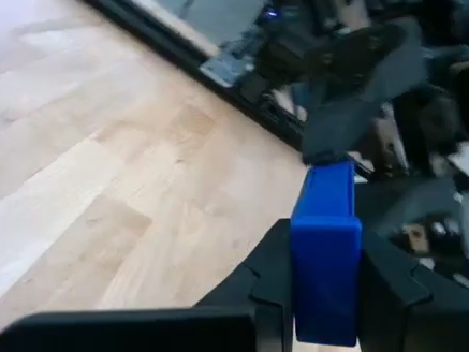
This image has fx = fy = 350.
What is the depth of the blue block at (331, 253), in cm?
8.2
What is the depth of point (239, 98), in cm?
53.9
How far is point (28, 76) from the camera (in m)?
0.33
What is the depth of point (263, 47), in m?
0.52
